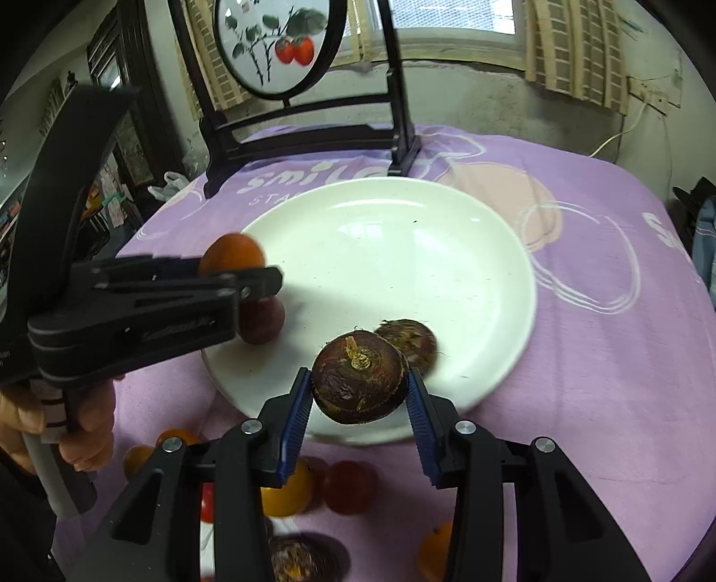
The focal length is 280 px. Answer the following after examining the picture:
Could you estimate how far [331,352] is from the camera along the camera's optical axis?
0.118 m

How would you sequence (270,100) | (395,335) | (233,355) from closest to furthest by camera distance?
(395,335)
(233,355)
(270,100)

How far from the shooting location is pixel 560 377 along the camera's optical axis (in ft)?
0.469

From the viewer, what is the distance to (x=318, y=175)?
350mm

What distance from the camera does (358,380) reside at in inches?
4.28

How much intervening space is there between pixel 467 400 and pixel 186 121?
1.690 meters

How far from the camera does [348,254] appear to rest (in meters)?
0.242

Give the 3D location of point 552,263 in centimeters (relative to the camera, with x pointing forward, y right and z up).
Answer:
(19.5, 16.7, 3.7)

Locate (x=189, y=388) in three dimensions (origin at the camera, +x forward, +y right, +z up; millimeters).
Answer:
(186, -139, -67)

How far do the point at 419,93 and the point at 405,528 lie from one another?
1050mm

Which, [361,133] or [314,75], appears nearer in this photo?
[314,75]

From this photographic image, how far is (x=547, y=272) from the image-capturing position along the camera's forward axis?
191 millimetres

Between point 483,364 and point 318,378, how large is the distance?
0.310 feet

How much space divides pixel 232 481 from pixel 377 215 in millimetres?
255

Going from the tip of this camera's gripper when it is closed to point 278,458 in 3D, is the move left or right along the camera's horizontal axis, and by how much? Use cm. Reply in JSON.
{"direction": "left", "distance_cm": 2.4}

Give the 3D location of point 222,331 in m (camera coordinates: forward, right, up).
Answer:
(0.095, -0.052, -0.010)

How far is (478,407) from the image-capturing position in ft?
0.485

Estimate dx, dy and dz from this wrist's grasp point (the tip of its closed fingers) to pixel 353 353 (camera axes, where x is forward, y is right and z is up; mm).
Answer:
(-13, -4, 16)

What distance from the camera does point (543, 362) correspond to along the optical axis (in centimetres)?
15.2

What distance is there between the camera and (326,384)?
10.9 centimetres

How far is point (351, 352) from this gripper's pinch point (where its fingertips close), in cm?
2.1

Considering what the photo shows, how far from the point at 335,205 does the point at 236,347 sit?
6.84 inches

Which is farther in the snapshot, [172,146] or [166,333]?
[172,146]

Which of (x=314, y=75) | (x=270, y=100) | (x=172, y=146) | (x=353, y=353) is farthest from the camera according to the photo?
(x=172, y=146)

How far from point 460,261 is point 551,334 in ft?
0.310

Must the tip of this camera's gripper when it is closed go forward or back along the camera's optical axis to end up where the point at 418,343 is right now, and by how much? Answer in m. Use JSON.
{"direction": "forward", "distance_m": 0.020}

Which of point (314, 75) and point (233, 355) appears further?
point (314, 75)
